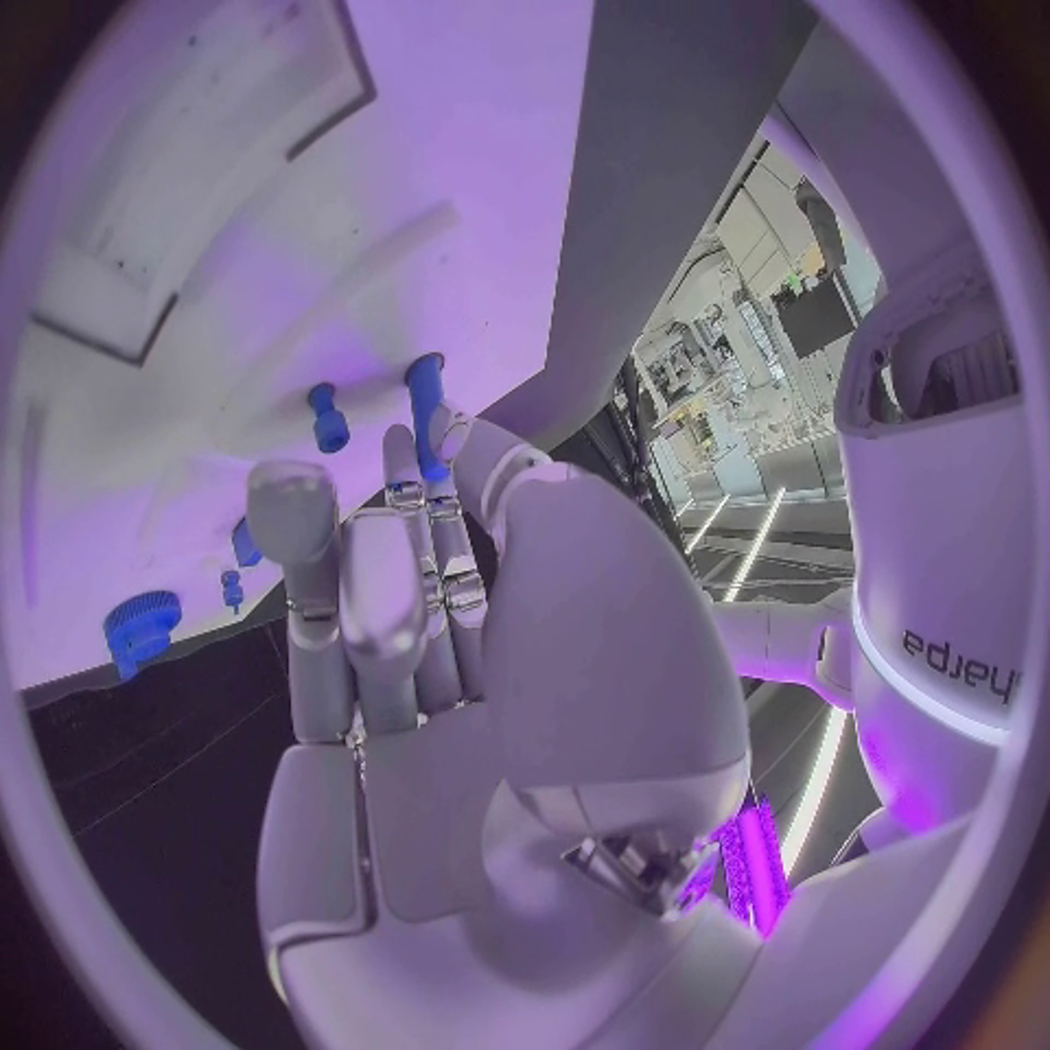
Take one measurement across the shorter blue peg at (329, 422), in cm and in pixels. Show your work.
Real size ≈ 2.3 cm
Opposite edges: (321, 383), (335, 452)
Size in the image = √((335 - 321)² + (452 - 383)²) = 70 px
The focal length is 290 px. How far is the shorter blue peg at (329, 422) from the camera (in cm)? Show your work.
Depth = focal length × real size / size in the image = 290 × 2.3 / 70 = 9.5 cm
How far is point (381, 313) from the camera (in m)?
0.091
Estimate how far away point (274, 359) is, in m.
0.073
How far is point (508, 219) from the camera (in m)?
0.090
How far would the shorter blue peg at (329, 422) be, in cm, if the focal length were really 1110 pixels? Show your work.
Depth = focal length × real size / size in the image = 1110 × 2.3 / 70 = 36.5 cm
